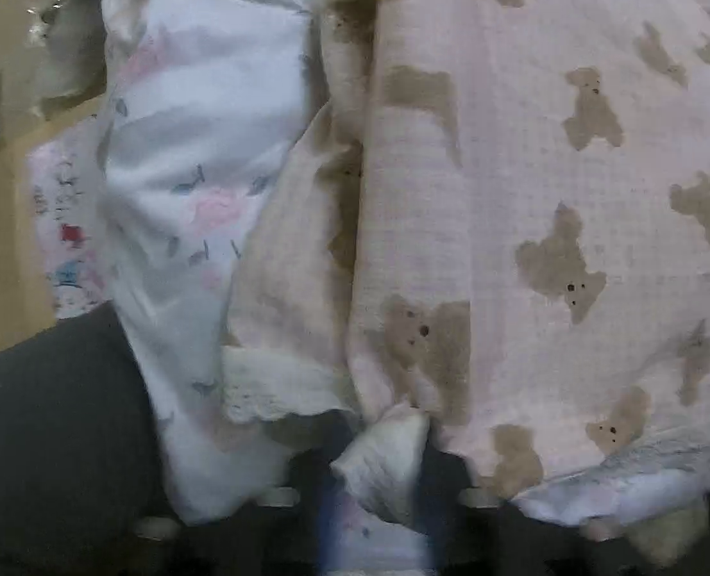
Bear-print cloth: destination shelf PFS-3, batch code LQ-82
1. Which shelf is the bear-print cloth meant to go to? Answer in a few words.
Shelf PFS-3
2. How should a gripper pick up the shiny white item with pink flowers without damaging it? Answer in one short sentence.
Pinch a loose fold gently and lift slowly so it doesn't snag or tear.
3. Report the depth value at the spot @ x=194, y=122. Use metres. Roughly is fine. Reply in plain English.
The spot @ x=194, y=122 sits 0.13 meters from the camera.
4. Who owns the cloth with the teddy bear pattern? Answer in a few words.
Can't tell from the photo.
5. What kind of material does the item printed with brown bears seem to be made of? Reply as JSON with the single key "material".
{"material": "fabric"}
